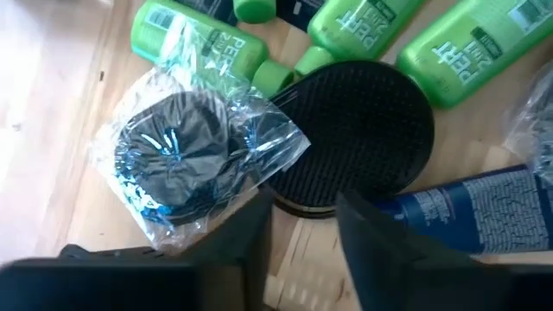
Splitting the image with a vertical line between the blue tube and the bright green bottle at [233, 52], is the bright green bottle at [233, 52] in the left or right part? Left
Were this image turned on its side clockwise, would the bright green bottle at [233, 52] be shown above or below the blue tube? Above
